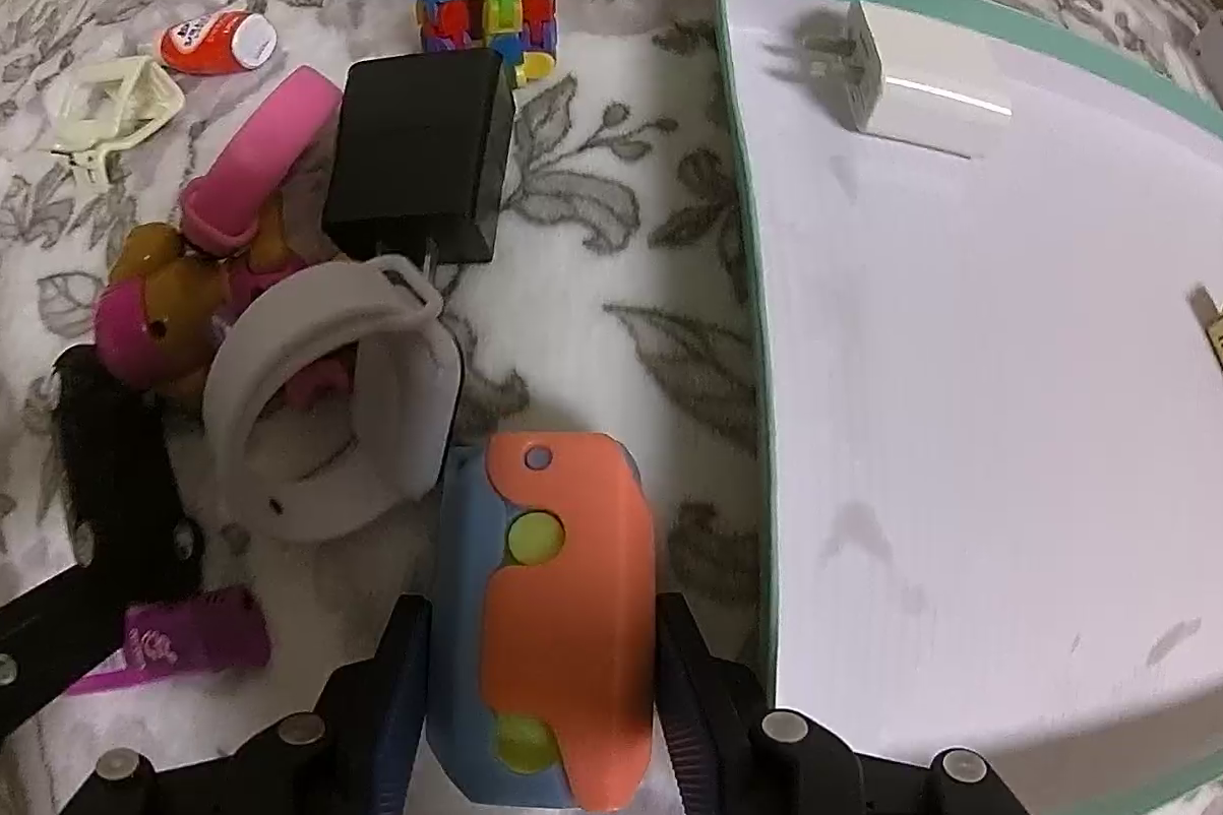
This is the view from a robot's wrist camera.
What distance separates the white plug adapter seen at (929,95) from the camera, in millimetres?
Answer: Estimated at 117 mm.
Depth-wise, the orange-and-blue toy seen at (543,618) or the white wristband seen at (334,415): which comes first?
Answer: Looks like the orange-and-blue toy.
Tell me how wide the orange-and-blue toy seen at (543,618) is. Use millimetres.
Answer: Close to 39 mm.
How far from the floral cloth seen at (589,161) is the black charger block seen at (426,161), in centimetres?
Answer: Roughly 4.7 cm.
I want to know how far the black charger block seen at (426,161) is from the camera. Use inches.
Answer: 5.1 in, roughly.
